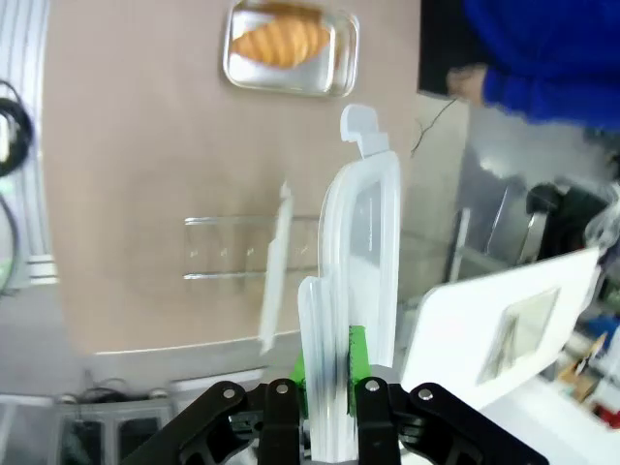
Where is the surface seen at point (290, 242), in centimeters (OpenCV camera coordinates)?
(-3.3, 0.1, 56.5)

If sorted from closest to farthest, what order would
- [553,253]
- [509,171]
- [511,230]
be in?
[553,253], [509,171], [511,230]

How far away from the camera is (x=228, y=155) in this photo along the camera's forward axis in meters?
0.481

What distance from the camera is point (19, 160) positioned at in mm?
429

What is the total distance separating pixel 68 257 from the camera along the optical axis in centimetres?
43.0

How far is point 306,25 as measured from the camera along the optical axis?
420 millimetres

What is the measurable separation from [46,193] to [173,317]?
278mm

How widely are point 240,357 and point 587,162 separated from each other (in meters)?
3.296

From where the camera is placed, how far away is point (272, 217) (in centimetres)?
53.9

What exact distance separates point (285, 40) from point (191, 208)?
0.271 metres

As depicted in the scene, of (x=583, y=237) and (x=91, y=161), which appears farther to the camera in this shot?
(x=583, y=237)

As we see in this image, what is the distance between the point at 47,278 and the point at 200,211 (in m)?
0.359

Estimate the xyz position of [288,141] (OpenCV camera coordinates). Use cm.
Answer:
(-3.4, -15.0, 50.8)

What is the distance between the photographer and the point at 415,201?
1.757m

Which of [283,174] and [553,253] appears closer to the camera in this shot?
[283,174]

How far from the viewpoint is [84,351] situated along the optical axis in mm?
480

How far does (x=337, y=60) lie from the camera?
0.491 meters

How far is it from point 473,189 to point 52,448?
100.16 inches

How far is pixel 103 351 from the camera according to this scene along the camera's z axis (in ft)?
1.621

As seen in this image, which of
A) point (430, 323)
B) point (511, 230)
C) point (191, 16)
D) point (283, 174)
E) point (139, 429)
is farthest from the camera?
point (511, 230)

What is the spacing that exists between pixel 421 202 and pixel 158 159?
1.553m

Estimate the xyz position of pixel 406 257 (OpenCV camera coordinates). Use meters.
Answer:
(0.519, 0.081, 1.852)
